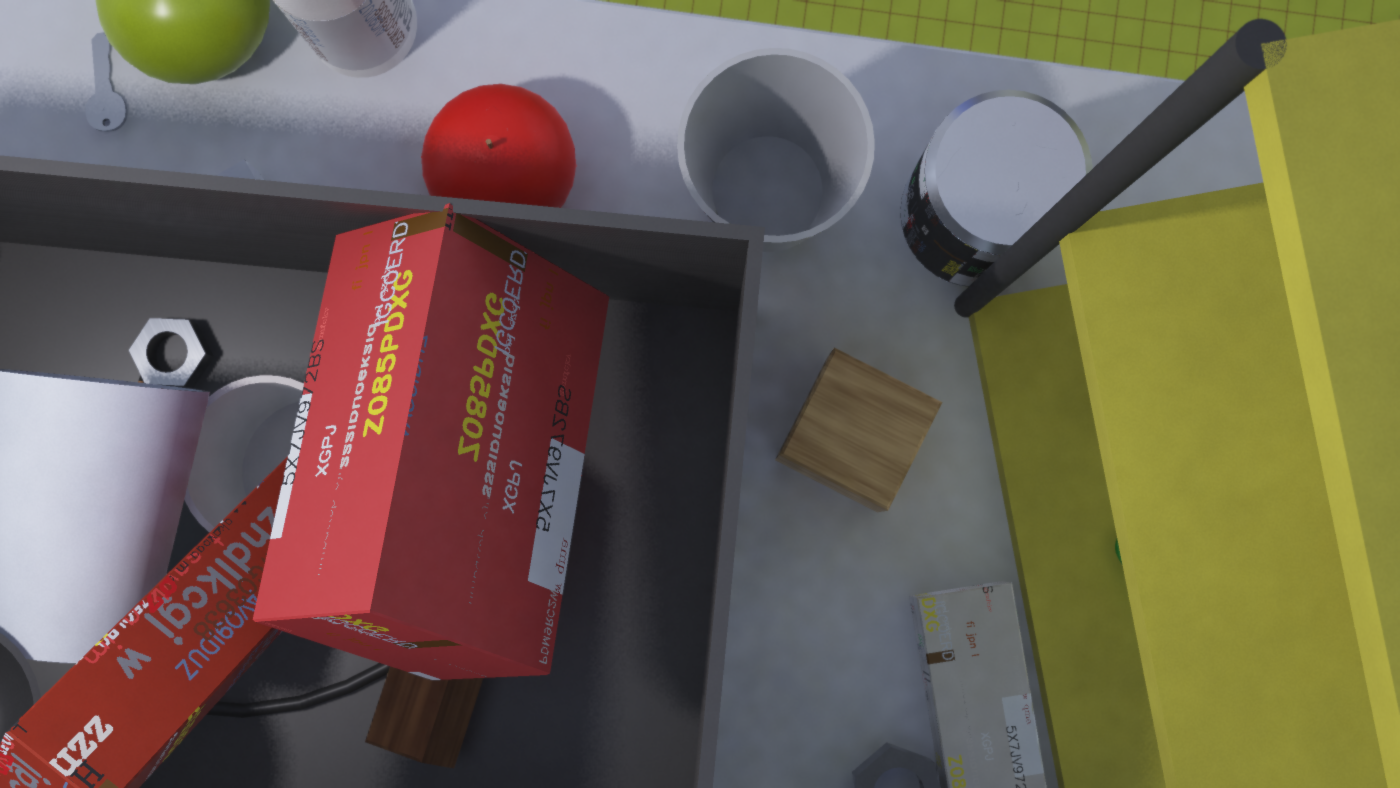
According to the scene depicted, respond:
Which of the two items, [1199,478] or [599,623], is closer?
[1199,478]

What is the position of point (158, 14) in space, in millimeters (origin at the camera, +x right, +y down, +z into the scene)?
(-250, -175, 849)

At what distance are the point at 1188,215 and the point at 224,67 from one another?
0.468m

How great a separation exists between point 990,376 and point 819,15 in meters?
0.999

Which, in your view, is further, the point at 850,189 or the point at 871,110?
the point at 871,110

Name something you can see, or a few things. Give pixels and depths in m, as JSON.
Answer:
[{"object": "block", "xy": [423, 717], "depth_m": 0.844}, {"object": "cup", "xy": [87, 502], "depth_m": 0.727}]

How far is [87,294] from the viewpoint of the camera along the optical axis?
2.980 feet

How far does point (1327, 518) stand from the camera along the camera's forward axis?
0.652 m

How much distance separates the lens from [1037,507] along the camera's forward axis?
2.902ft

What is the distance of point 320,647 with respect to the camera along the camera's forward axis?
89.4 centimetres

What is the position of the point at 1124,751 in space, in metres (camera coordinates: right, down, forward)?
(0.202, 0.171, 0.875)

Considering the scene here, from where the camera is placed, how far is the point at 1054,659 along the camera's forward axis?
87.9 cm

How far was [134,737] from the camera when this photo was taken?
0.649 m

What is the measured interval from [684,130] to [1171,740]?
0.334 meters

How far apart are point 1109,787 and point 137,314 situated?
526 mm

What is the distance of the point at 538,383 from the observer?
0.716 meters

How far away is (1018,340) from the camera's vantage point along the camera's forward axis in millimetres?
891

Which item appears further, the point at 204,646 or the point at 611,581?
the point at 611,581
